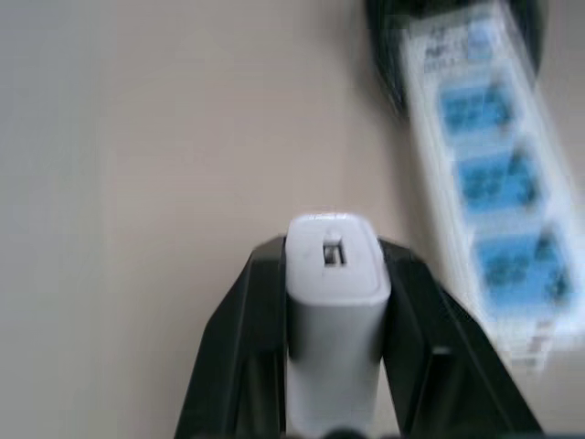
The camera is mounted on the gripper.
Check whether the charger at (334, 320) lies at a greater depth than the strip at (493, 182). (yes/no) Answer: no
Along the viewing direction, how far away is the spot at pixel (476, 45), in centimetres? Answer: 18.3 cm
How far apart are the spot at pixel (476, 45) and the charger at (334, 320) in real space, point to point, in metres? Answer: 0.178 m
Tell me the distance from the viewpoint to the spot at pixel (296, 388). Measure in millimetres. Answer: 81 mm
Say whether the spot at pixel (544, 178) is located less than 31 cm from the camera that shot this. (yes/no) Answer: yes
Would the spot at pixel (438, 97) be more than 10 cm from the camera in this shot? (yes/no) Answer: yes
